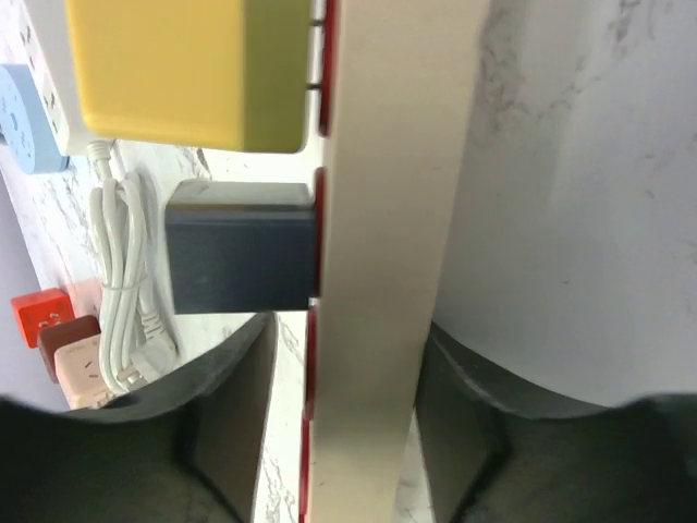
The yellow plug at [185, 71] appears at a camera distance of 3.3 inches.
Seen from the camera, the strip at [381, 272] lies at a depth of 4.0 inches.
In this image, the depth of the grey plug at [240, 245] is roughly 3.8 inches.
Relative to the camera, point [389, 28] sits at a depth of 3.3 inches.
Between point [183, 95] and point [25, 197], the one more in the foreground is point [183, 95].
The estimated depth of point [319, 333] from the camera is 4.2 inches.
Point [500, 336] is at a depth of 5.1 inches.
